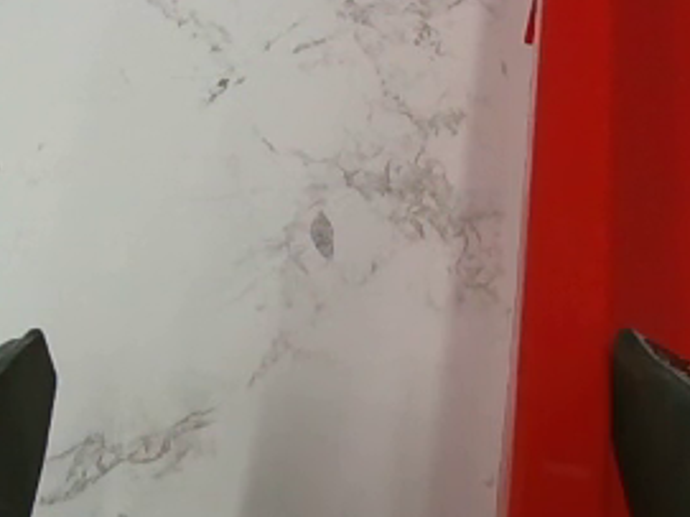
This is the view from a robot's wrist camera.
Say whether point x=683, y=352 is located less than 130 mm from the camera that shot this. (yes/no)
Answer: No
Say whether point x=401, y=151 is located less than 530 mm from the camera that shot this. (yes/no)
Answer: Yes
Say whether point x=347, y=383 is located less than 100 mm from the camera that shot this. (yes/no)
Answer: No
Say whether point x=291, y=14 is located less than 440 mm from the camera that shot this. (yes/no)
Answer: Yes
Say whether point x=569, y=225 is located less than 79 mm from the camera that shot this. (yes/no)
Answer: No
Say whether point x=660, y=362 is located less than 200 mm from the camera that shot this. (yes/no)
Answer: Yes
